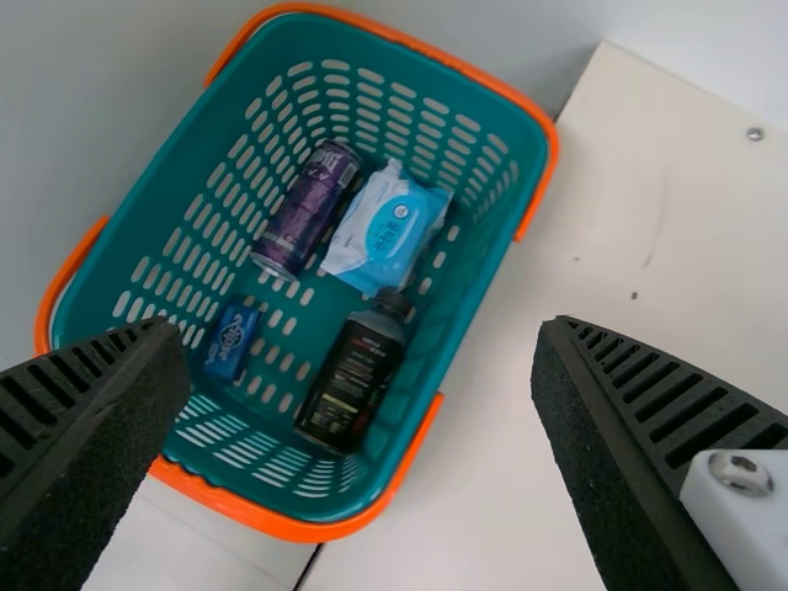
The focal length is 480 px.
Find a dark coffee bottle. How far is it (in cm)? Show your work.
Pixel: (353, 385)
Edges: (321, 444), (397, 292)
Apparent size = √((397 - 321)² + (444 - 292)²) = 170 px
True size ≈ 16.1 cm
Depth = focal length × true size / apparent size = 480 × 16.1 / 170 = 45.5 cm
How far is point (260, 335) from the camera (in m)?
0.52
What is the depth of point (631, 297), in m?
0.40
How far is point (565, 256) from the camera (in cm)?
40.9
